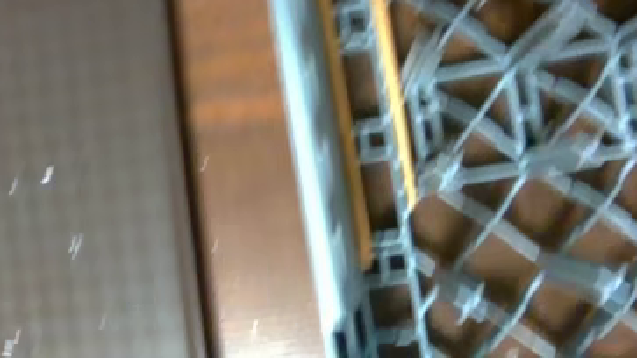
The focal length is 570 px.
the point at column 397, row 178 distance from lens = 31 cm
the point at column 304, row 244 camera depth = 33 cm
the point at column 16, row 100 depth value = 35 cm
range to the point at column 253, row 65 = 34 cm
lens-to-point at column 88, row 13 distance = 35 cm
range to the point at column 207, row 248 = 34 cm
est. distance the point at column 16, row 100 to the point at column 230, row 181 = 15 cm
the point at column 230, row 181 range from camera = 34 cm
